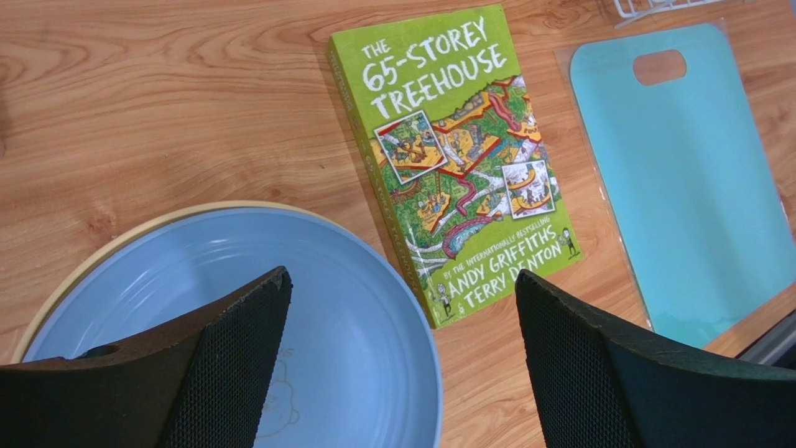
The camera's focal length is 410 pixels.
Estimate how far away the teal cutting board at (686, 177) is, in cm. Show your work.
Real size ≈ 30.2 cm
Endpoints: (640, 35), (735, 323)
Apparent size = √((735 - 640)² + (323 - 35)²) = 303 px
Depth = focal length × real size / apparent size = 410 × 30.2 / 303 = 40.9 cm
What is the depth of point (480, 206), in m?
0.27
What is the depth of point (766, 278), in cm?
42.8
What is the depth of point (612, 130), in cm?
36.5
